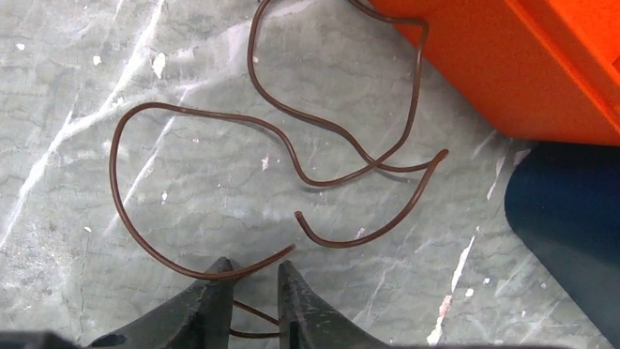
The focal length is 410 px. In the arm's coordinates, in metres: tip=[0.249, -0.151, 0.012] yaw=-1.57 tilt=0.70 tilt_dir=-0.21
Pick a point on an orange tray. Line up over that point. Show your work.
Orange tray: pixel (551, 57)
Going straight down, the gripper lands at: (252, 262)
Error right in the picture ≈ 0.069 m
Error up in the picture ≈ 0.068 m
Picture right, in the arm's axes = (cos(yaw), sin(yaw)) = (cos(-1.57), sin(-1.57)) = (0.001, -1.000)
Picture up, in the arm's axes = (-sin(yaw), cos(yaw)) = (1.000, 0.001)
Move = error right × picture right + error up × picture up = 0.069 × (0.001, -1.000) + 0.068 × (1.000, 0.001) = (0.068, -0.069) m
Goal = tip + move = (0.249, -0.151) + (0.068, -0.069) = (0.317, -0.220) m
Length of the move = √(0.068² + (-0.069)²) = 0.097 m
Lined up before the move (within 0.02 m)? 0.097 ≥ 0.02, so no
